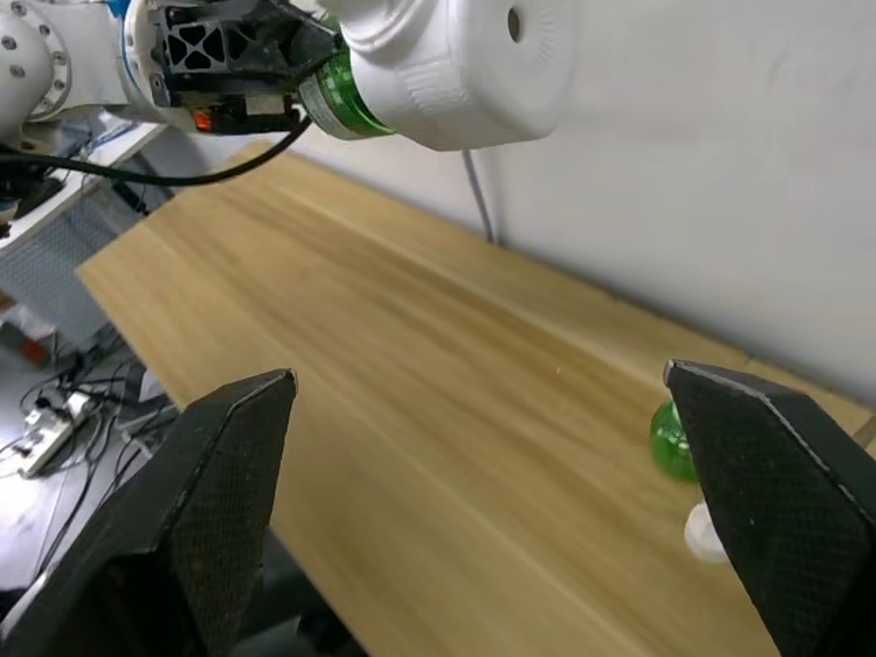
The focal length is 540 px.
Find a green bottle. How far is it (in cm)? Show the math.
Position in the image: (671, 445)
Opposite edges: (660, 406), (678, 479)
Span in pixels = √((678 - 660)² + (479 - 406)²) = 75 px
Physical span ≈ 4.4 cm
Depth = focal length × physical span / span in pixels = 540 × 4.4 / 75 = 31.7 cm
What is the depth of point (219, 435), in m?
0.071
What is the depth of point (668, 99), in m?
0.281
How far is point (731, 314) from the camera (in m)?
0.353
